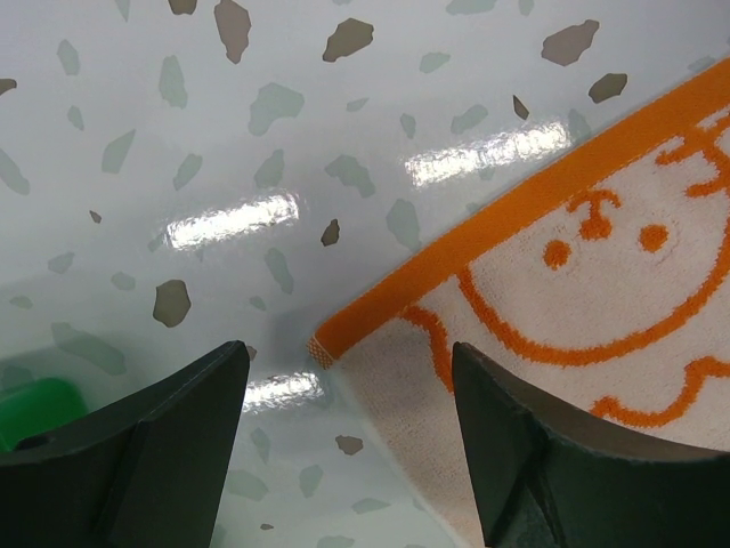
(1) Can you tell how far pixel [637, 397] is from the camera?
Solution: 175 mm
(2) Tell me by how much pixel [333, 530] is farther from the camera than pixel [576, 90].
Solution: 30 mm
(3) Estimate the real-world distance between pixel [469, 485] and pixel [438, 272].
Solution: 90 mm
(4) Now find how far pixel [576, 90] is from pixel [435, 482].
Solution: 159 mm
(5) Can you tell how far pixel [435, 482] is from the camera?
Solution: 182 mm
(6) How far from the camera would you say pixel [438, 272] is?
Solution: 167 mm
(7) Let me know the depth of pixel [469, 485].
Solution: 182 mm
